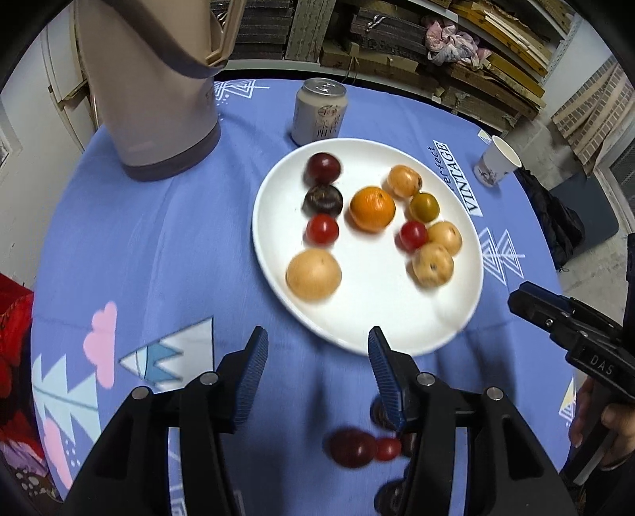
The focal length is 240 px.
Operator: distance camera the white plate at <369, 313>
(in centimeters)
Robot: 22.2cm.
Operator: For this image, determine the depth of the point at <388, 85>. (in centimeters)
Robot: 94.2cm.
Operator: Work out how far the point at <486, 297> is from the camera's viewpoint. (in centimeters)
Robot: 26.4cm.
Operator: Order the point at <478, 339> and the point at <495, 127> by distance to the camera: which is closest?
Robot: The point at <478, 339>.
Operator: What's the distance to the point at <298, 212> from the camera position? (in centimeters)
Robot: 24.8cm.
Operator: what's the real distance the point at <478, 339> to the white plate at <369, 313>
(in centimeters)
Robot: 15.1cm.
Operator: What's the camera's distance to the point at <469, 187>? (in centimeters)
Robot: 34.2cm.
